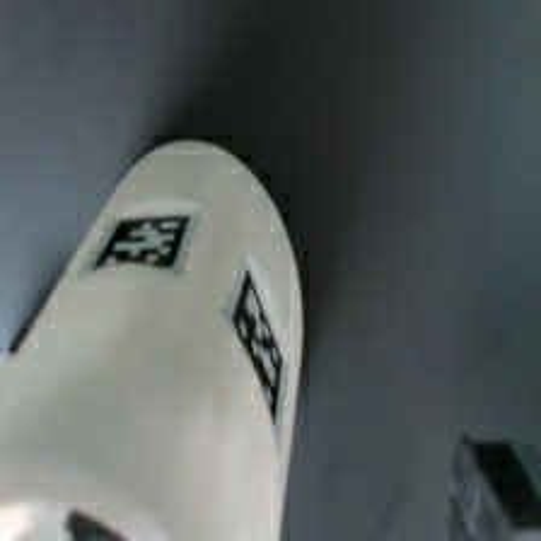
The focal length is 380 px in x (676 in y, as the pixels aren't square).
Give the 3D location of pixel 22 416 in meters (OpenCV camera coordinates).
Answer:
(-0.043, 0.015, 0.066)

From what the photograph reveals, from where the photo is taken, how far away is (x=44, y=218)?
15.2 cm

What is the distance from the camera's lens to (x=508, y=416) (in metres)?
0.16

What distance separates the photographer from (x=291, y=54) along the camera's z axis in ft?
0.46

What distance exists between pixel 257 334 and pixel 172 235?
0.03 meters

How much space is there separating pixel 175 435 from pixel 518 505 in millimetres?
65

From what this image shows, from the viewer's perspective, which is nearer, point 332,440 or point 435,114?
point 435,114

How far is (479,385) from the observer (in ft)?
0.53

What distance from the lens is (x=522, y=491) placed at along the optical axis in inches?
2.90

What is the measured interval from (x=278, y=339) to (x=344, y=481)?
0.237ft

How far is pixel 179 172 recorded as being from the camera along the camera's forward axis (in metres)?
0.13

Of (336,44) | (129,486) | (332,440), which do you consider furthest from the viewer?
(332,440)

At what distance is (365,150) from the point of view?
0.15m

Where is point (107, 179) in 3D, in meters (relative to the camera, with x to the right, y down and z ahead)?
(-0.065, -0.019, 0.149)

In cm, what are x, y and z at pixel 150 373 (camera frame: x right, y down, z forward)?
(-2.4, 1.2, 7.5)

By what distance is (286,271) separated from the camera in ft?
0.46

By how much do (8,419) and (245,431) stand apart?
44 mm

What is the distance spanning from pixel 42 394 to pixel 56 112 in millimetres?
99

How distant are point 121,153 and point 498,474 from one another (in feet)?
0.44

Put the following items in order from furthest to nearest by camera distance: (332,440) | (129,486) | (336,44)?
(332,440) → (336,44) → (129,486)

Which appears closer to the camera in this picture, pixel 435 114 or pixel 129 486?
pixel 129 486

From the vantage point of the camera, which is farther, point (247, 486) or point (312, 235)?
point (312, 235)

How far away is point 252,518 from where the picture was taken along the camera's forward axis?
79 mm
